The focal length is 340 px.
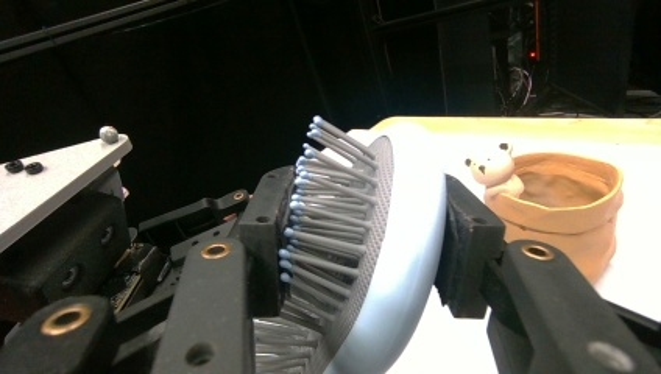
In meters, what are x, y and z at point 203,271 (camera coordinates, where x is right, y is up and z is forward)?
(-0.025, -0.017, 0.067)

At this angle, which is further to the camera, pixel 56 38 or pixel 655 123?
pixel 56 38

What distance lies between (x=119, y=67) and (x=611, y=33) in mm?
1695

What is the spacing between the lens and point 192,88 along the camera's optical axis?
1059mm

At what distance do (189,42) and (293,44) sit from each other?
1.291 feet

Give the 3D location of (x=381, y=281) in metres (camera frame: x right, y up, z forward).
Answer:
(0.012, -0.021, 0.075)

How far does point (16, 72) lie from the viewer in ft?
2.674

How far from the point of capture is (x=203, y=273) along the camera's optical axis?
66 millimetres

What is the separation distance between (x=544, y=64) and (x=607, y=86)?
37.7 centimetres

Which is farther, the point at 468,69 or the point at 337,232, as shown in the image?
the point at 468,69

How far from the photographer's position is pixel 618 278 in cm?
23.0

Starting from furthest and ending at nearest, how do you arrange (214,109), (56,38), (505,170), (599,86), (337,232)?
1. (599,86)
2. (214,109)
3. (56,38)
4. (505,170)
5. (337,232)

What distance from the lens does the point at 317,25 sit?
4.314 ft

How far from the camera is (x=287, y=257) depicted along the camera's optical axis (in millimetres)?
83

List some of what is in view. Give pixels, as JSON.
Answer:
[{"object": "hairbrush", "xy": [374, 257]}]

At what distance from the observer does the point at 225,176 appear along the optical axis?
1.190 metres

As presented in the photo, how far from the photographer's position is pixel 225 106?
3.741 ft

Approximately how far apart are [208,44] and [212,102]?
0.177 m
